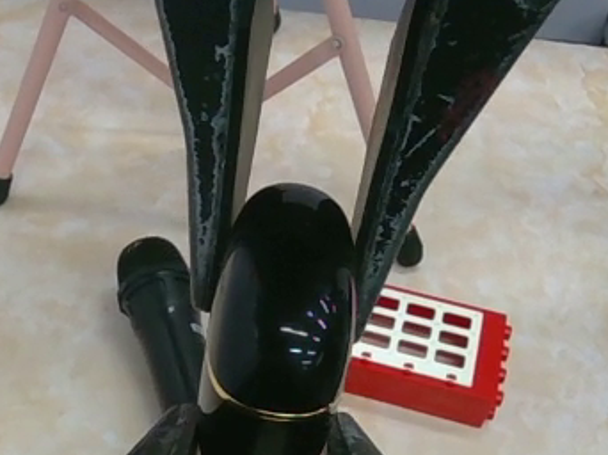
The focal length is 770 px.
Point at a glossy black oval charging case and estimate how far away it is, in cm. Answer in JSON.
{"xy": [276, 338], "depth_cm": 11.4}
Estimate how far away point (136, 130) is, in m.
0.60
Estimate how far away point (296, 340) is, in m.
0.11
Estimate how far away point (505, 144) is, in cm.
60.1
